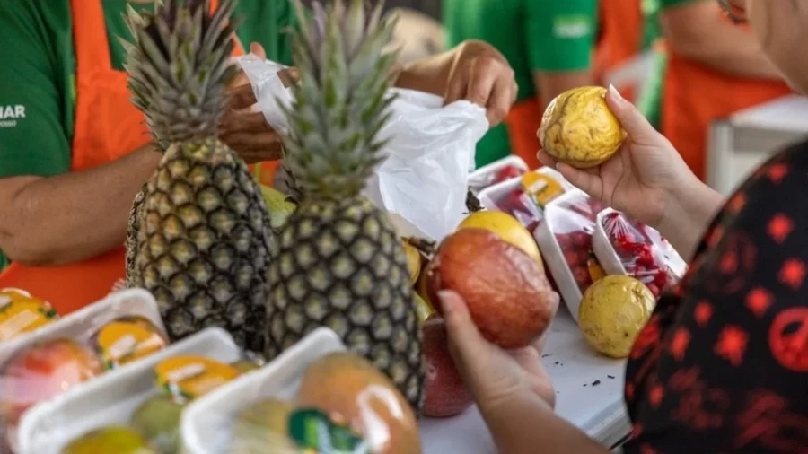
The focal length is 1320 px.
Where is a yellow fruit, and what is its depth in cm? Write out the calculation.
Pixel: (581, 127)
Edges: (544, 114), (621, 143)
Size in the image = sqrt((621 - 544)**2 + (143 - 114)**2) = 82 px
Actual size ~ 8.1 cm
Distance from the camera = focal length * actual size / size in the image = 1320 * 8.1 / 82 = 130.4 cm
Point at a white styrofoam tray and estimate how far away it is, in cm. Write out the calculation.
Pixel: (616, 261)
Edges: (592, 240), (686, 270)
Size in the image = sqrt((686 - 592)**2 + (270 - 240)**2) = 99 px
Actual size ~ 10.2 cm
Distance from the camera = focal length * actual size / size in the image = 1320 * 10.2 / 99 = 136.0 cm
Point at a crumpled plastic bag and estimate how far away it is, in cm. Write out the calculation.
Pixel: (408, 152)
Edges: (236, 60), (466, 186)
Size in the image = sqrt((466 - 236)**2 + (186 - 60)**2) = 262 px
Actual size ~ 26.8 cm
Distance from the camera = focal length * actual size / size in the image = 1320 * 26.8 / 262 = 135.0 cm
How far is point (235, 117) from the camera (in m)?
1.309
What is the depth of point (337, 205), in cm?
105.5
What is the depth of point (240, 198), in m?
1.130
